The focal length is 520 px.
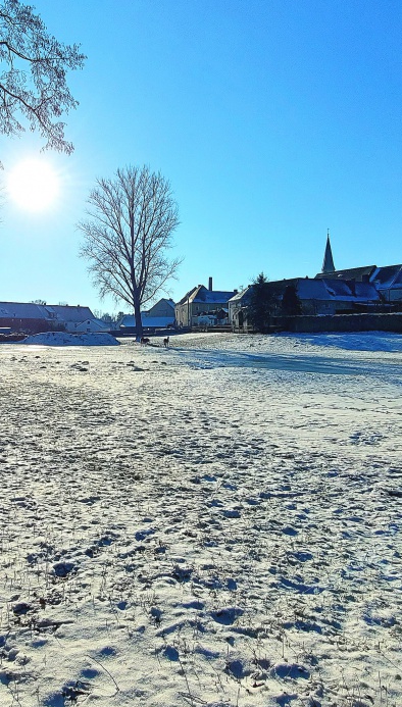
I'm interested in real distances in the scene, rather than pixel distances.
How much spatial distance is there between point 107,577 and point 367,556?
2174 mm

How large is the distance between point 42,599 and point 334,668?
1852mm

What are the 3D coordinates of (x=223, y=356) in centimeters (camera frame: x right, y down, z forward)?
(104, 0, 2649)

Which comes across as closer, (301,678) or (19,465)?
(301,678)

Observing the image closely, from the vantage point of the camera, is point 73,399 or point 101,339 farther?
point 101,339

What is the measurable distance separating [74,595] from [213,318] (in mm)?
68548

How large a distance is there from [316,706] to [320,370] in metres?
17.3

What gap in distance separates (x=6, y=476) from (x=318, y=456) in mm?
4287

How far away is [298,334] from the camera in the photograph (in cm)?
3810

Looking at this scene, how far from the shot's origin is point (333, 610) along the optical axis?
380 cm

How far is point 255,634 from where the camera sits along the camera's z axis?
3.42m

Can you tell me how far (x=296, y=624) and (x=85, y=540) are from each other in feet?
6.14

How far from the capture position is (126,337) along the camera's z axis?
56843mm

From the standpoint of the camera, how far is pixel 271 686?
2989 mm

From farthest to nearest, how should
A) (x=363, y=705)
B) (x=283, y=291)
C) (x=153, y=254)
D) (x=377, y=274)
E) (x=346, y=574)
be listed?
(x=377, y=274)
(x=283, y=291)
(x=153, y=254)
(x=346, y=574)
(x=363, y=705)

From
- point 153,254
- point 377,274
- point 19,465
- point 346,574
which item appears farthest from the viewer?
point 377,274

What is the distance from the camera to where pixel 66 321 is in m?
76.9

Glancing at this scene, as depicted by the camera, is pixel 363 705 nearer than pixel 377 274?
Yes

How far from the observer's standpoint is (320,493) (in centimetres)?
619

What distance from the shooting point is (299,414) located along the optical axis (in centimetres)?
1104

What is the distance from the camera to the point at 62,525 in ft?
15.8

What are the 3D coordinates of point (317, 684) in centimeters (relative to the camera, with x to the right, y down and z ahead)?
(60, 173, 303)

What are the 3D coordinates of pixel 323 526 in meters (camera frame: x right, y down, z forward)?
(1.12, 1.59, 5.23)
